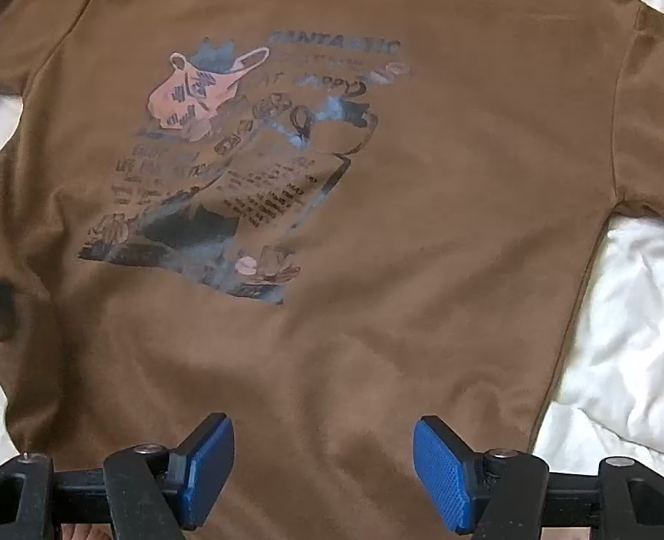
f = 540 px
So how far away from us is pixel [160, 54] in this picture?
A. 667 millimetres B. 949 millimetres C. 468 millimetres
C.
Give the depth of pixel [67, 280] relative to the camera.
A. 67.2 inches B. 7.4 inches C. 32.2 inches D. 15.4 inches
D.
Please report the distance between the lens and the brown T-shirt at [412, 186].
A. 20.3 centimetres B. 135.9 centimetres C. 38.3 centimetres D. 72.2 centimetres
C.
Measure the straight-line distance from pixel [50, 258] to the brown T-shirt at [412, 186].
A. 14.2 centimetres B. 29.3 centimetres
B.
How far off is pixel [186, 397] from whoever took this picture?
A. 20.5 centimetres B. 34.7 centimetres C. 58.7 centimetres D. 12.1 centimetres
B.
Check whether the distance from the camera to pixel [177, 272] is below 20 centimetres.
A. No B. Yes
A.
